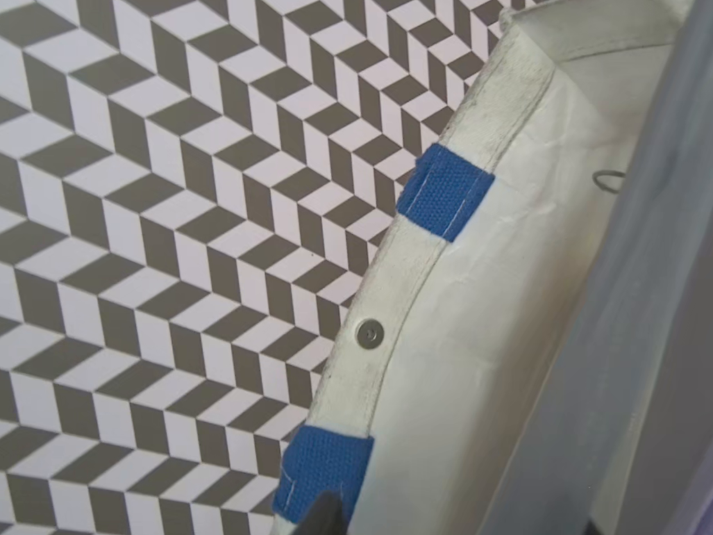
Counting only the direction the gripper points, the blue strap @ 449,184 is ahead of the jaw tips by 148 millimetres.
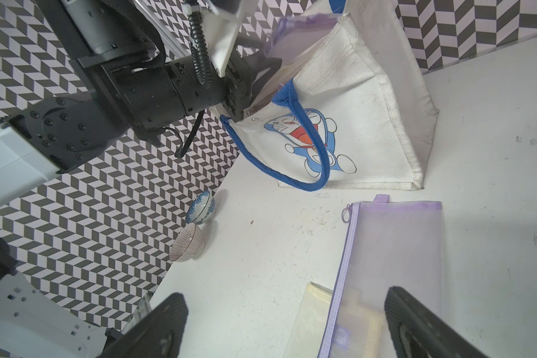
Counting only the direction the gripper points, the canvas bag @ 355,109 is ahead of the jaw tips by 199 millimetres.
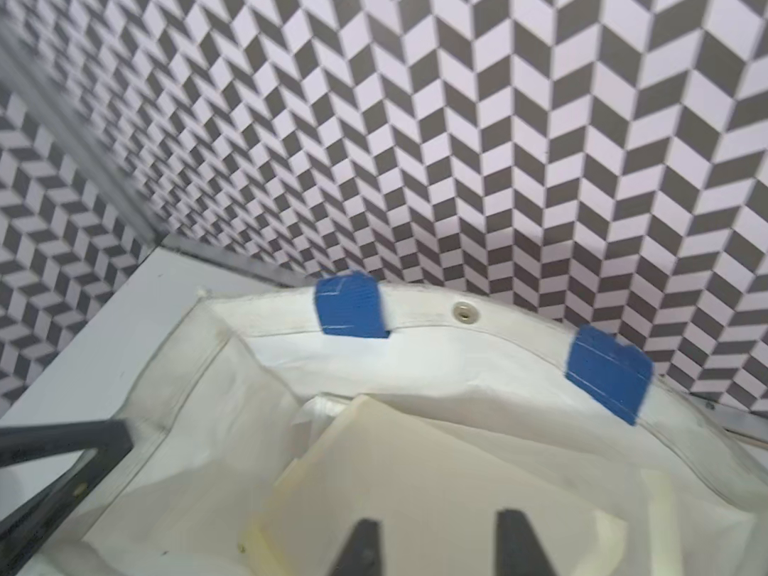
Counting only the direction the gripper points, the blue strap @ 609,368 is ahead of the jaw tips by 129 millimetres.
